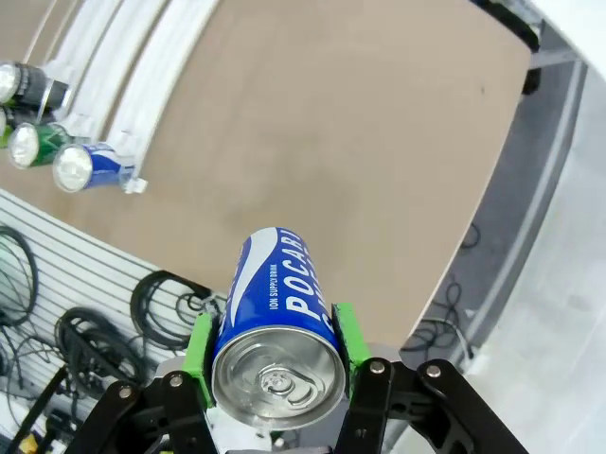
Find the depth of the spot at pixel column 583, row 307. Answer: It's about 41 in away.
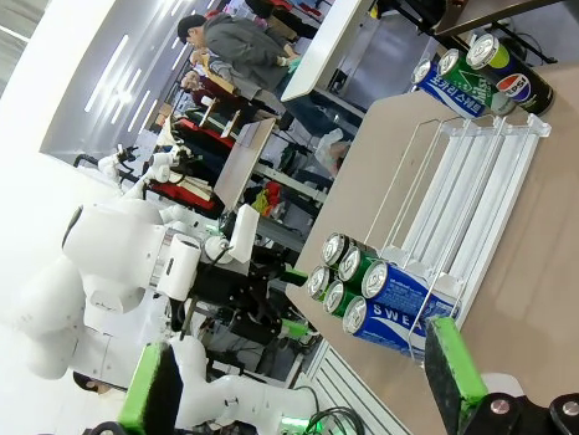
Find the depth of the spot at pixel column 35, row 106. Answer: It's about 159 in away.
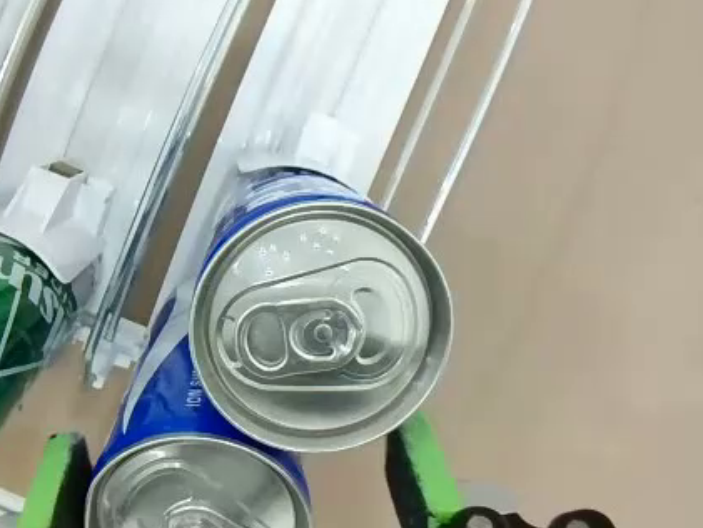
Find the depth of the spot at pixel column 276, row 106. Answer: It's about 9 in away.
